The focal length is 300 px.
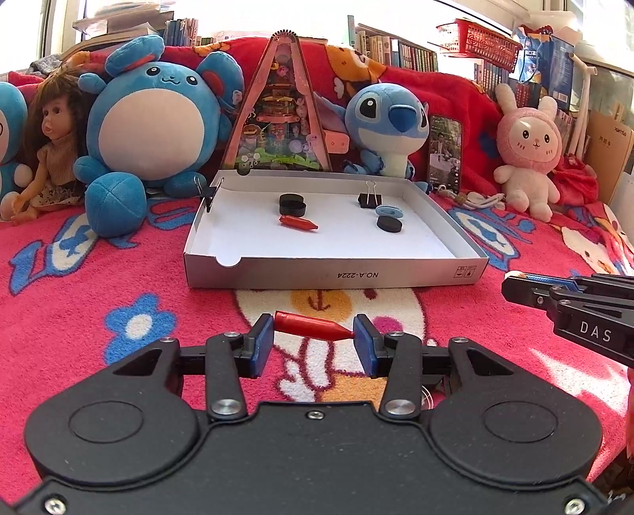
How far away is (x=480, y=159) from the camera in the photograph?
57.9 cm

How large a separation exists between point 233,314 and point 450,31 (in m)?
0.746

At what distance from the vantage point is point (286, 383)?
0.180 meters

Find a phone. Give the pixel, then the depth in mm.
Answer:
(443,152), 539 mm

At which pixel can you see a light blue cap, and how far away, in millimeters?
[388,210], 399 millimeters

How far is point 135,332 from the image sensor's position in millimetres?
191

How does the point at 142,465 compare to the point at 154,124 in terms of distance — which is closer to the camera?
the point at 142,465

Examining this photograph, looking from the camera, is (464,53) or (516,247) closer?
(516,247)

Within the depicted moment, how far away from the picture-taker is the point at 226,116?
1.319 ft

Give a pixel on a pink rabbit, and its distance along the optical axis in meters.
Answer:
[529,155], 0.492 meters

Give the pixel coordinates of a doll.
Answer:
[52, 150]

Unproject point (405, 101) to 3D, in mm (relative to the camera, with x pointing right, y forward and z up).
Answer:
(141, 404, 230)

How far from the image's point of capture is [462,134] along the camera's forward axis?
53.7 cm

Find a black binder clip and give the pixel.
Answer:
(369, 197)

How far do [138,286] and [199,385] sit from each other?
0.117 m

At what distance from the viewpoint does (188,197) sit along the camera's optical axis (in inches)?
15.55

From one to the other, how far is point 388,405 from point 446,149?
23.26 inches

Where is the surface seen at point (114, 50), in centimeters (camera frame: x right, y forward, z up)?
(-32.9, 31.6, 32.7)

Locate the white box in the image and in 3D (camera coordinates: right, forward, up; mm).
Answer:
[333, 273], at (15, 251, -20)

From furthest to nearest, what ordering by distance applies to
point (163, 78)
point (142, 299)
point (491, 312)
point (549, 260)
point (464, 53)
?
point (464, 53) > point (549, 260) > point (163, 78) > point (491, 312) > point (142, 299)

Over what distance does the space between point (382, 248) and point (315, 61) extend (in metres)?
0.364

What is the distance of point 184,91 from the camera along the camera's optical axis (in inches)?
12.90

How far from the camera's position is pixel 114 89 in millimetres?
282
